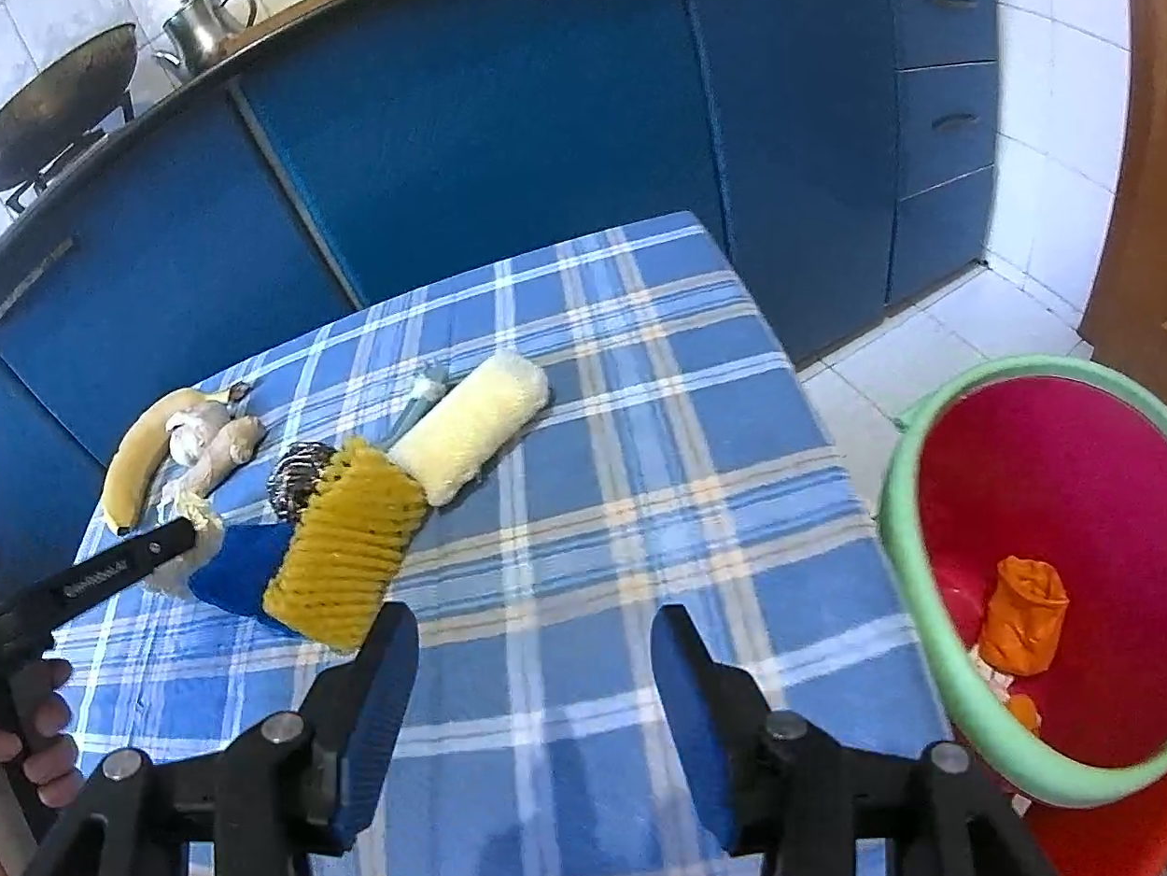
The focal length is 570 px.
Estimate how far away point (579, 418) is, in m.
0.287
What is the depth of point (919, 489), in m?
0.218
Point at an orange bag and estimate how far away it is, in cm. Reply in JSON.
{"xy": [1016, 603], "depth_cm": 31.3}
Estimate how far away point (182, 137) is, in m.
0.385
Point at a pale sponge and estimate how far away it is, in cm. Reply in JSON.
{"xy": [492, 405], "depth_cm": 28.0}
